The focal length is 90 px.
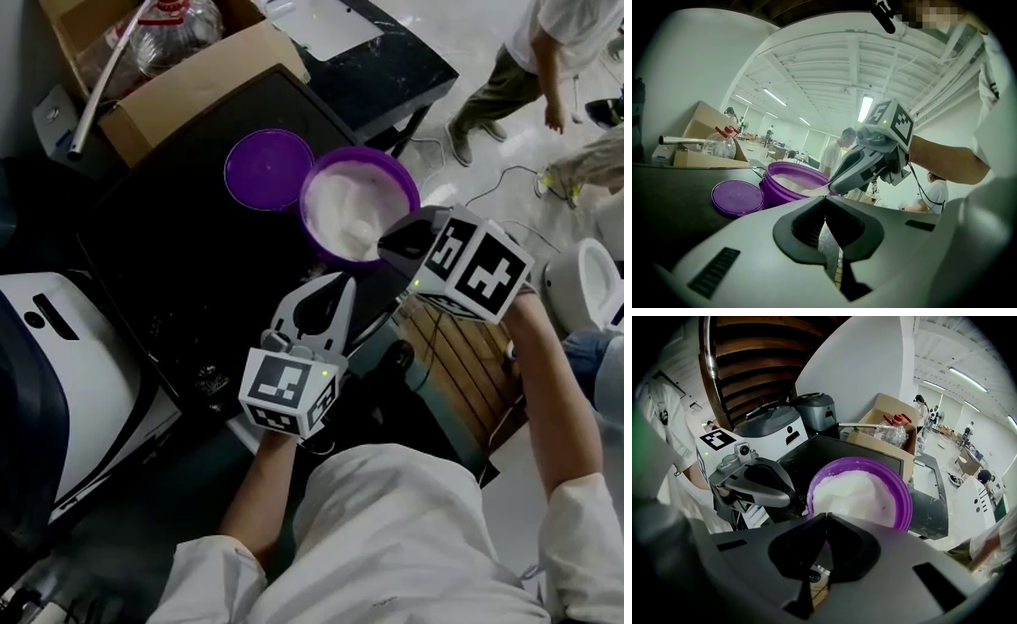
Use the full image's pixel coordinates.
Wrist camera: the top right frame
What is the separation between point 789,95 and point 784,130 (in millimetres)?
2118

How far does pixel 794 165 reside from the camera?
0.843ft

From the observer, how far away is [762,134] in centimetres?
462.2

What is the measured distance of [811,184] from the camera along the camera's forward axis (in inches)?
9.70

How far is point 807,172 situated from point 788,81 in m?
2.691

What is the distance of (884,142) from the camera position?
0.424ft

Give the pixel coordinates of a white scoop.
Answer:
(813, 191)

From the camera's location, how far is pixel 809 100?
306.4 centimetres

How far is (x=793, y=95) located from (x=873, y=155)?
366.7 cm

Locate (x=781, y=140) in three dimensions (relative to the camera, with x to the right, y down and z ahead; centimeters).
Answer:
(-231.0, -60.3, 476.4)

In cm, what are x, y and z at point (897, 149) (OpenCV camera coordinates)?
(11.2, -0.3, 11.5)

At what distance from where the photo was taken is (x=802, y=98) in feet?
9.364

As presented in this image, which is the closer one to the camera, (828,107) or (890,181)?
(890,181)

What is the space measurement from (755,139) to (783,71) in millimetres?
4283

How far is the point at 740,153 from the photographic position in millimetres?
695

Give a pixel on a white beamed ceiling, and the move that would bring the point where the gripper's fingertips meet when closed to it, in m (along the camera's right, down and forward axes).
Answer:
(830,71), offset (0.145, -1.687, 1.390)

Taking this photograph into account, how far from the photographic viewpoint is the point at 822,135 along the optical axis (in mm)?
4950

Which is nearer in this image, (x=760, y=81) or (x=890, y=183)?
(x=890, y=183)

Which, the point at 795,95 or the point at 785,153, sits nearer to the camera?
the point at 795,95
